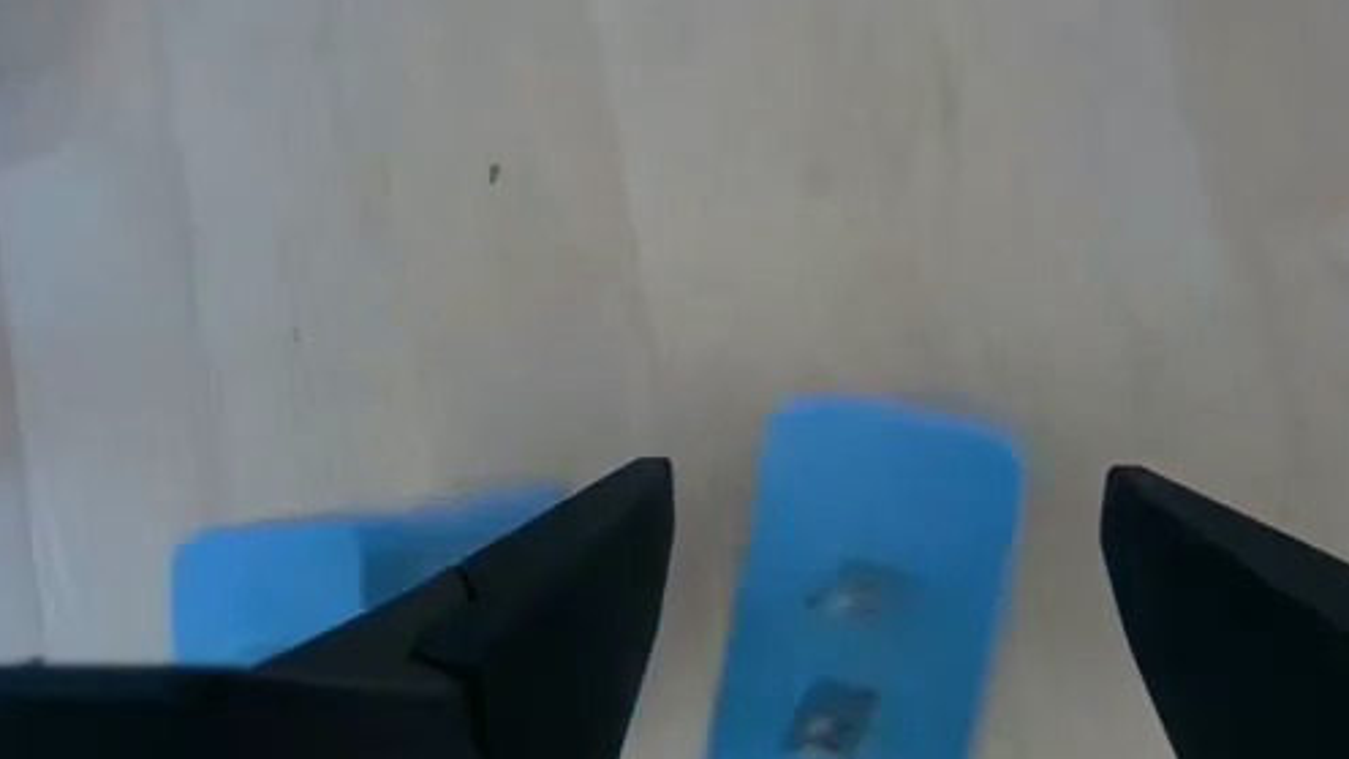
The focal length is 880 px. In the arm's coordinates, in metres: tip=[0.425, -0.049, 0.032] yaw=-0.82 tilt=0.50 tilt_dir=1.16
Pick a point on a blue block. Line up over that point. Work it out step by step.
Blue block: pixel (882, 550)
Going straight down, the gripper lands at: (883, 499)
Error right in the image ≈ 0.002 m
Error up in the image ≈ -0.003 m
Image right, in the arm's axes = (cos(yaw), sin(yaw)) = (cos(-0.82), sin(-0.82)) = (0.682, -0.731)
Image up, in the arm's axes = (-sin(yaw), cos(yaw)) = (0.731, 0.682)
Move = error right · image right + error up · image up = 0.002 · (0.682, -0.731) + (-0.003) · (0.731, 0.682) = (-0.001, -0.004) m
Goal = tip + move = (0.425, -0.049) + (-0.001, -0.004) = (0.424, -0.053) m
Distance to move = √((-0.001)² + (-0.004)²) = 0.004 m
Lined up already (within 0.02 m)? 0.004 < 0.02, so yes
